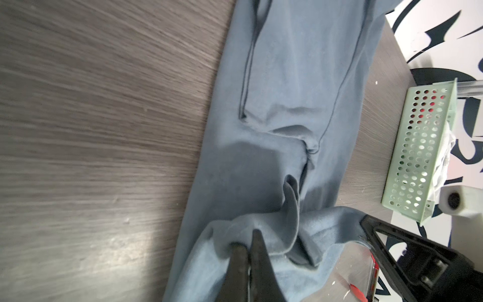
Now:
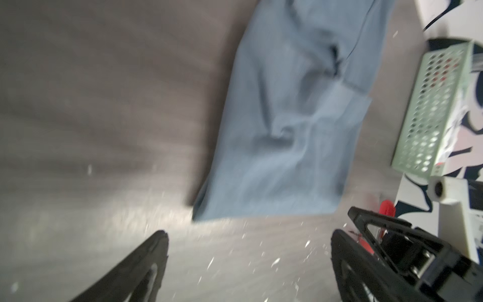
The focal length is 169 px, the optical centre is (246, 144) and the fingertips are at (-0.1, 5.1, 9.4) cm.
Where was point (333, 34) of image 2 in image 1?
[300, 130]
